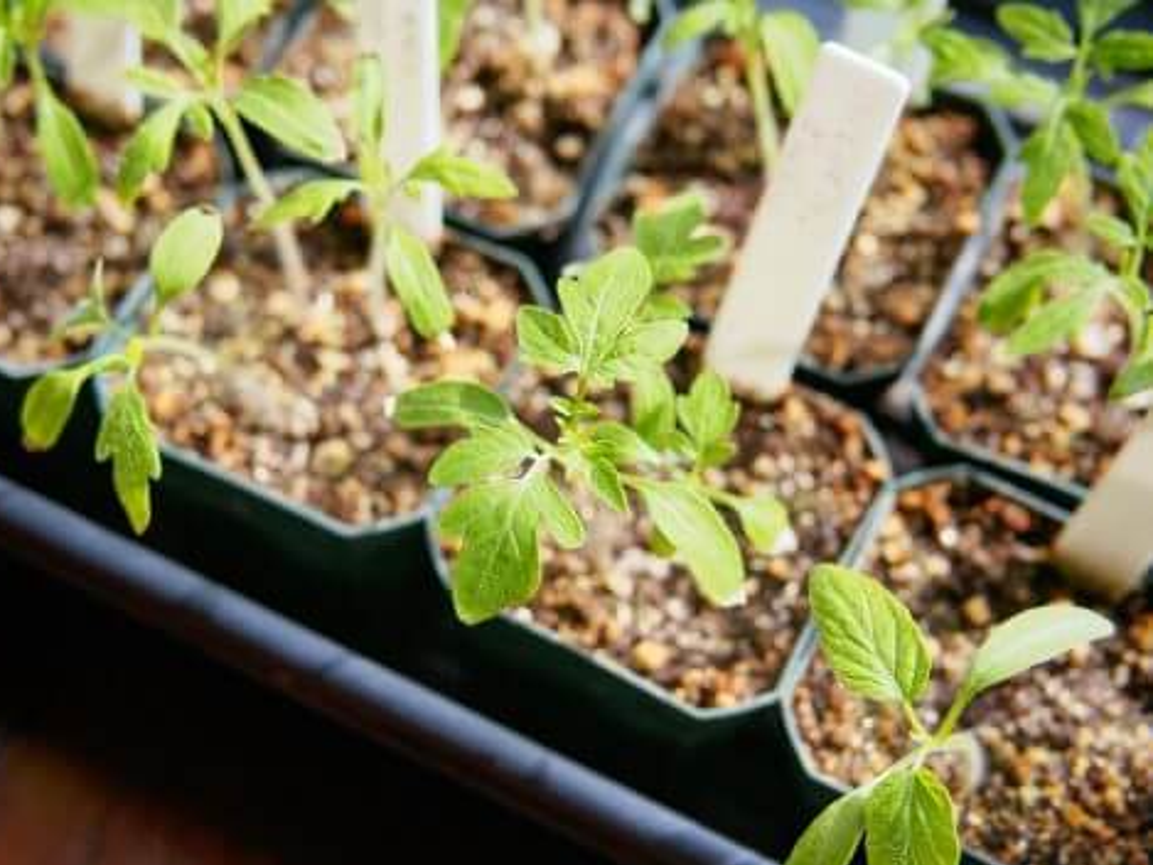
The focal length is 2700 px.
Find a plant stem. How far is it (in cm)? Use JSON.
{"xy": [266, 200], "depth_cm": 46.4}
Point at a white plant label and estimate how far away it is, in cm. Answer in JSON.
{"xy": [805, 219], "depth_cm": 43.5}
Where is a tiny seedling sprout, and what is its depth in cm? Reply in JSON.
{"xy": [126, 399], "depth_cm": 40.4}
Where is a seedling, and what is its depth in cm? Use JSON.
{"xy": [591, 450], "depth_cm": 40.7}
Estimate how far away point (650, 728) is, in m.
0.46
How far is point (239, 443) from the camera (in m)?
0.48
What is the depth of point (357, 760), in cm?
50.3
